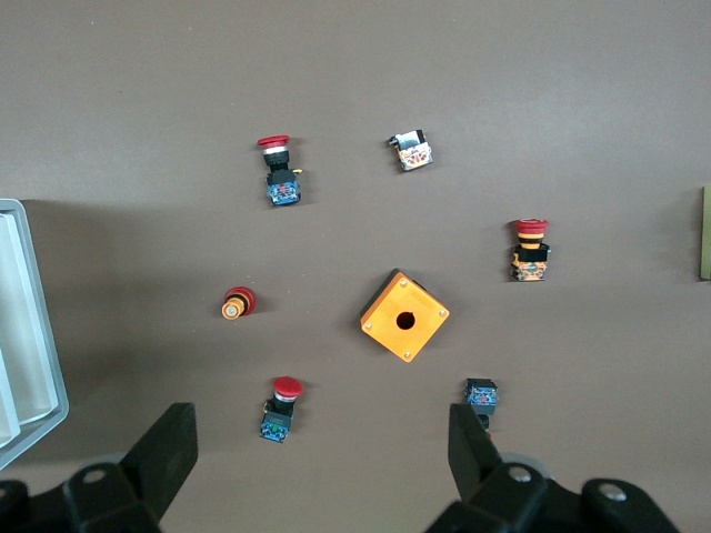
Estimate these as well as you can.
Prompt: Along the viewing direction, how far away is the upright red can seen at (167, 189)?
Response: This image doesn't seem to have an upright red can in it.

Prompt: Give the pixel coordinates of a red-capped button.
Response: (280, 405)

